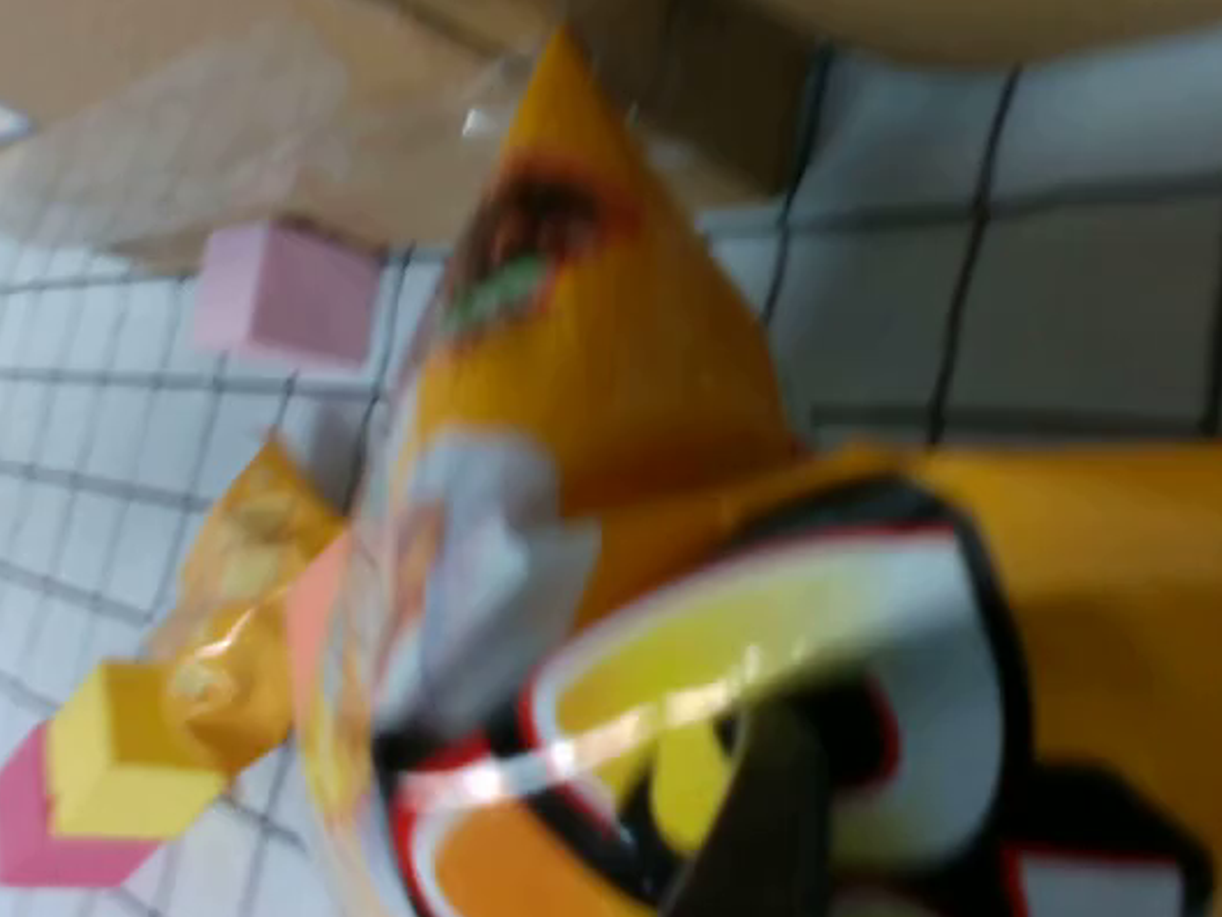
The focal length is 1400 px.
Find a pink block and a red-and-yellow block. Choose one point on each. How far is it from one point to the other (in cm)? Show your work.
Pink block: pixel (33, 857), depth ~ 37.8 cm
Red-and-yellow block: pixel (126, 774), depth ~ 35.7 cm
Offset in the image plane ~ 4.3 cm
Depth offset = 37.8 - 35.7 = 2.1 cm
Distance = sqrt(offset in the image plane**2 + depth offset**2) = sqrt(4.3**2 + 2.1**2) = 4.8 cm
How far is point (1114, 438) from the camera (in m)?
0.224
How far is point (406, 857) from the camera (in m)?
0.135
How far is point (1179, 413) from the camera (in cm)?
21.7
